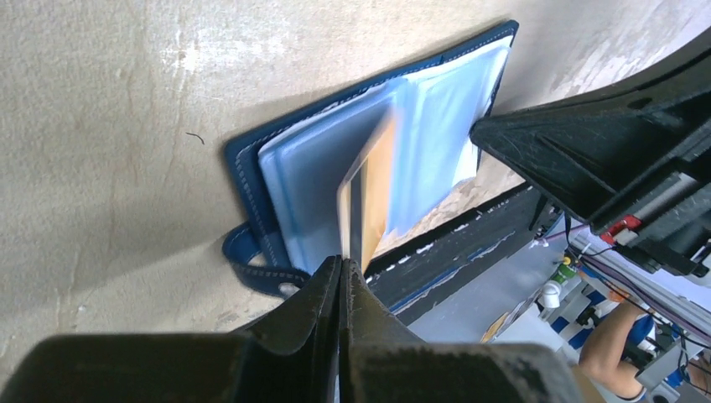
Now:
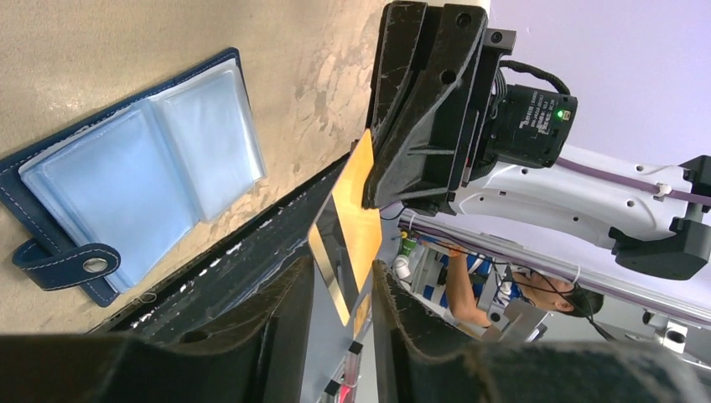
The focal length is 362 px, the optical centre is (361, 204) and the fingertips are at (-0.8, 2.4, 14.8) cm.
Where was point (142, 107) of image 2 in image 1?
[396, 88]
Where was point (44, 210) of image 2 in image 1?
[268, 198]
